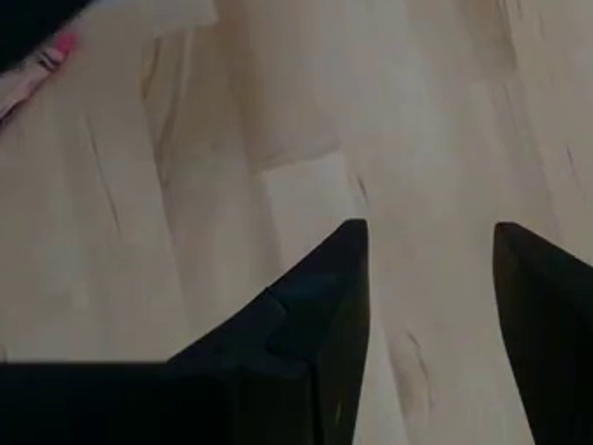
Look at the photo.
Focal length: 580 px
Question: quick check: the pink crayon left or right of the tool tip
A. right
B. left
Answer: B

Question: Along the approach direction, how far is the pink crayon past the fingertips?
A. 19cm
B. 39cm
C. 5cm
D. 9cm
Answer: A

